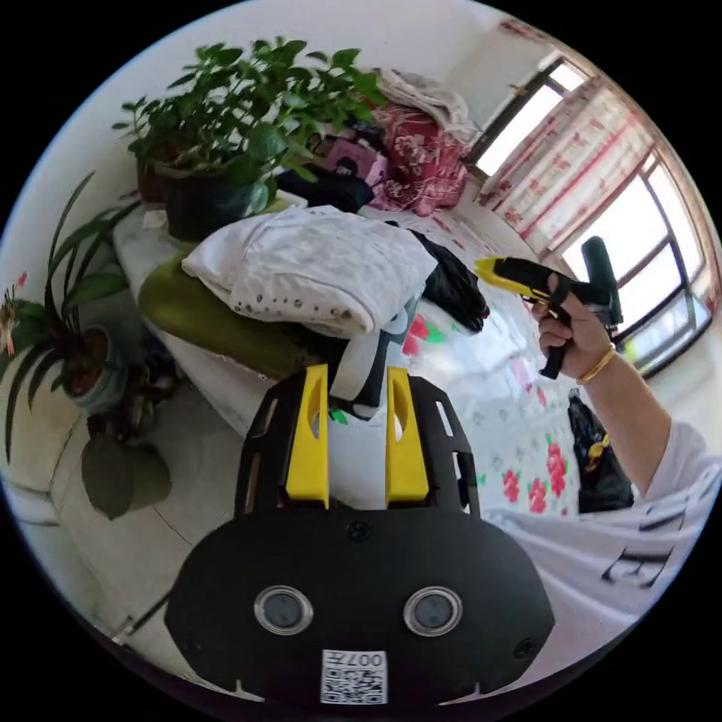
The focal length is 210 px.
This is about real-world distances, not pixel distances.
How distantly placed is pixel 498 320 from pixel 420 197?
2.930 ft

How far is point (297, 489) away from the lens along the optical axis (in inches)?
2.42

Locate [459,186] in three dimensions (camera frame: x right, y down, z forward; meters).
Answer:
(0.880, -1.658, 1.408)

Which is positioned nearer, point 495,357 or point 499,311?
point 495,357

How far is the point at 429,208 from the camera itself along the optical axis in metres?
1.268

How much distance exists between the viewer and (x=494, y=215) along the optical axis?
4.892 ft

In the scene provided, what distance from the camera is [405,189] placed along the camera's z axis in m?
0.944

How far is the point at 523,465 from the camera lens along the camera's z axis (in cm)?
52.6

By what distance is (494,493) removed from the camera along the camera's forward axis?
0.434 m

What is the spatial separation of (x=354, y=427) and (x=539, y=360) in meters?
1.161

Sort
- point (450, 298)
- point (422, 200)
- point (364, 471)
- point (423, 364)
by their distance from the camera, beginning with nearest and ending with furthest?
point (364, 471)
point (423, 364)
point (450, 298)
point (422, 200)

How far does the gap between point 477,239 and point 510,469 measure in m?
1.907

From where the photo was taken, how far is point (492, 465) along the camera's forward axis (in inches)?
18.63

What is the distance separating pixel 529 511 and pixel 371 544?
2.583 feet

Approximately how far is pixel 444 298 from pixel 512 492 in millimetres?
647

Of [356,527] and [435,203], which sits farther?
[435,203]

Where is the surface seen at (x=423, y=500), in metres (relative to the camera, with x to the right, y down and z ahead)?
(0.020, 0.045, 0.061)

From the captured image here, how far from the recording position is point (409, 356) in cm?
52.1

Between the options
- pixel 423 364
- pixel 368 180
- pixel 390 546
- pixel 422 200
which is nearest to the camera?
pixel 390 546

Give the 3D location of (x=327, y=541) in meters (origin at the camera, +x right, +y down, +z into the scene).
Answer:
(-0.010, 0.045, 0.043)

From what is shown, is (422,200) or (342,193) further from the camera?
(422,200)

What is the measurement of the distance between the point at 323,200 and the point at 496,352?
34.13 inches

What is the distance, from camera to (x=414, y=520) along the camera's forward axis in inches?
1.90
